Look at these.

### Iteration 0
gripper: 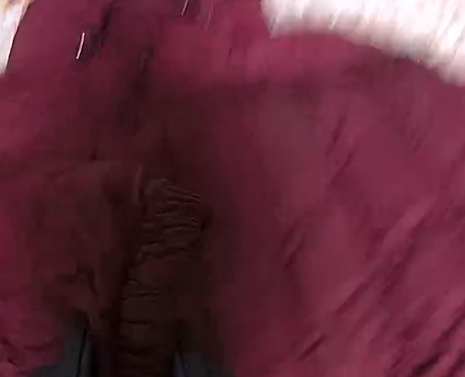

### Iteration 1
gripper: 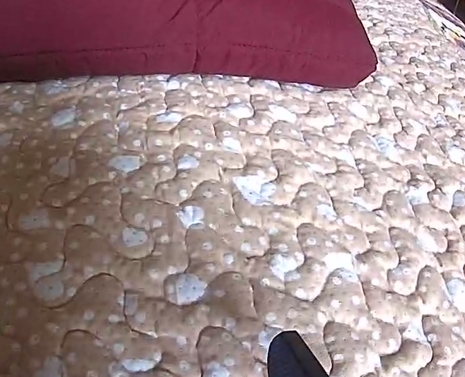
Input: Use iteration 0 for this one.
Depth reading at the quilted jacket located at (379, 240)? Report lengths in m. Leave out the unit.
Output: 0.177
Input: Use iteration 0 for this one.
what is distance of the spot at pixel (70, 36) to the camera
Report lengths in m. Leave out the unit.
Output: 0.286
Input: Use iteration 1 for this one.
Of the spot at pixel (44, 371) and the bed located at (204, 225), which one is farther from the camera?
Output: bed located at (204, 225)
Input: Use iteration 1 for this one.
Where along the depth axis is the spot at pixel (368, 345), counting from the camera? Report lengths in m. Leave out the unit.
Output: 0.151
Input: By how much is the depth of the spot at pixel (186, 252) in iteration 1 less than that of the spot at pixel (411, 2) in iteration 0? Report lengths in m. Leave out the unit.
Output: 0.203
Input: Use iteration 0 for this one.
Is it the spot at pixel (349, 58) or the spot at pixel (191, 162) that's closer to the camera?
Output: spot at pixel (191, 162)
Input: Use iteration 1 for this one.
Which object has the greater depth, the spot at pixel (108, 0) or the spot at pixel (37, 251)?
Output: spot at pixel (108, 0)
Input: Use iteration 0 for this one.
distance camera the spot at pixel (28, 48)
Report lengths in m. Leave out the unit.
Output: 0.291
